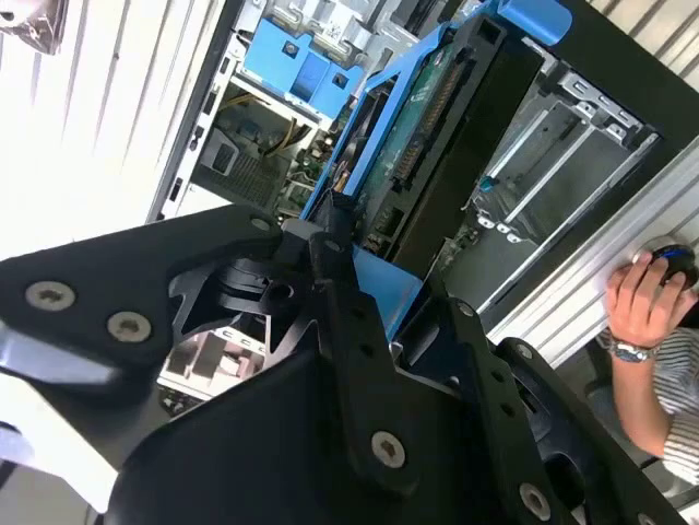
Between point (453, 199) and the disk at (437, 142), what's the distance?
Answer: 1.7 cm
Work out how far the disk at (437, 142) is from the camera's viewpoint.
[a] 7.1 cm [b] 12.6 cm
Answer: b
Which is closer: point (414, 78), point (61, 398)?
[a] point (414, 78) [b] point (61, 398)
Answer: b
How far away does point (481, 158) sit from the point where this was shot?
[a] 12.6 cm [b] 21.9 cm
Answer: a
